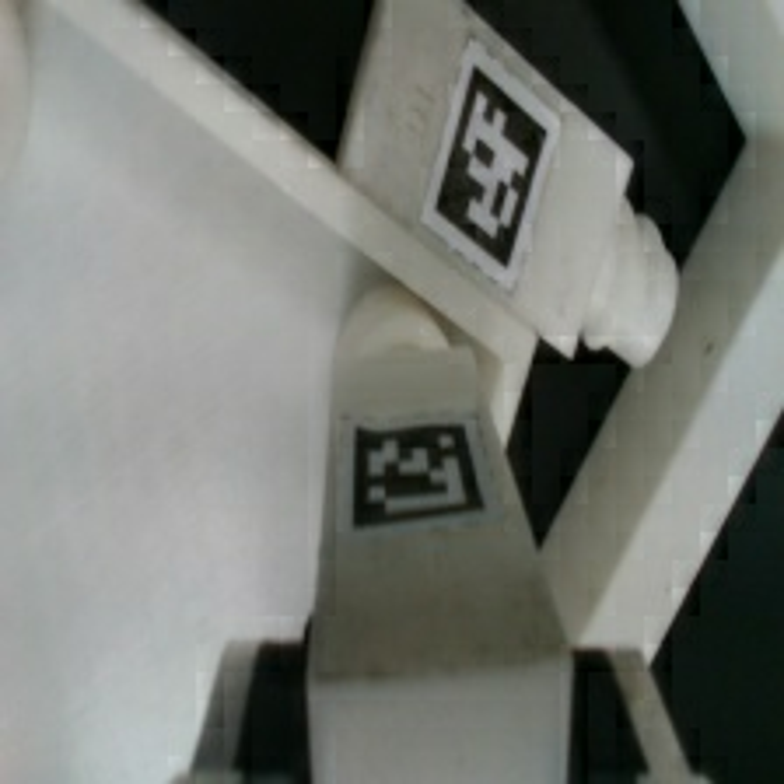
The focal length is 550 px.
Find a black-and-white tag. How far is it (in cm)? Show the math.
Pixel: (498, 141)
Endpoints: (441, 152), (543, 179)
Span in pixels = √((543 − 441)² + (179 − 152)²) = 106 px
Physical span ≈ 2.5 cm
Depth = focal length × physical span / span in pixels = 550 × 2.5 / 106 = 13.0 cm
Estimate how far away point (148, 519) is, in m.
0.146
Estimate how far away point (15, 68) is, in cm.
12.6
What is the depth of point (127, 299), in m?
0.127
